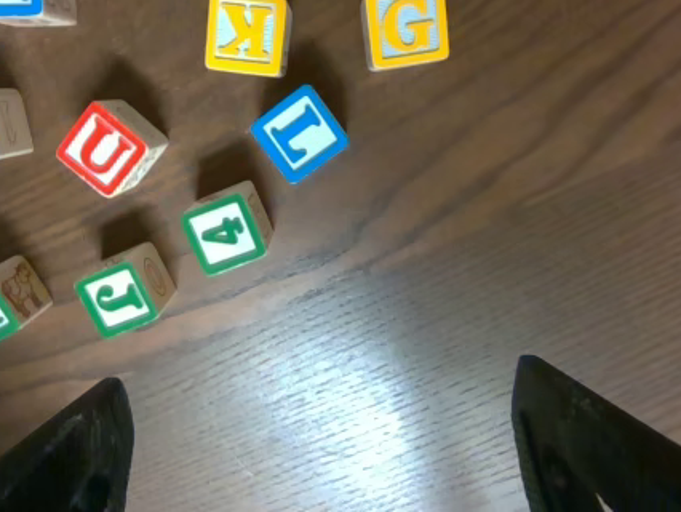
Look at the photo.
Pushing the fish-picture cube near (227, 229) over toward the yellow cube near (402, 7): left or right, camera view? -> right
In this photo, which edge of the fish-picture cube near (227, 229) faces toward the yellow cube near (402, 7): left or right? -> right
